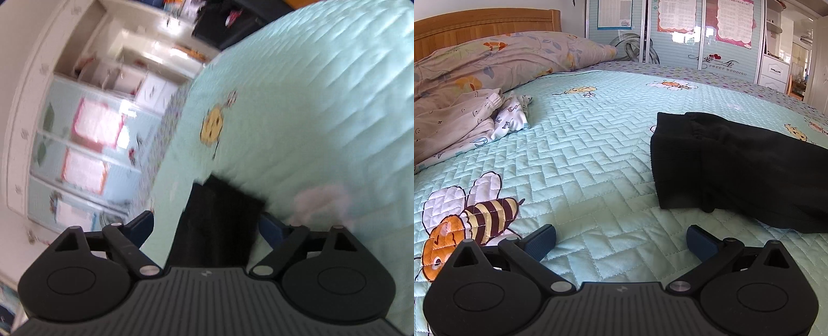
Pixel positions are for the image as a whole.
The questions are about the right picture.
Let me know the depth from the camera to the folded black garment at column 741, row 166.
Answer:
5.9 inches or so.
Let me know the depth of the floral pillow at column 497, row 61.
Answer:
21.2 inches or so.
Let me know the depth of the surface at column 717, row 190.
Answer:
6.1 inches or so.
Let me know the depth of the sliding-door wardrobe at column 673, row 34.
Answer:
73.8 inches or so.
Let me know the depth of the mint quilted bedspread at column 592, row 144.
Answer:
10.2 inches or so.
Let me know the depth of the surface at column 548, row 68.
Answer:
29.5 inches or so.
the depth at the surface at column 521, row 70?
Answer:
Roughly 24.0 inches from the viewpoint.
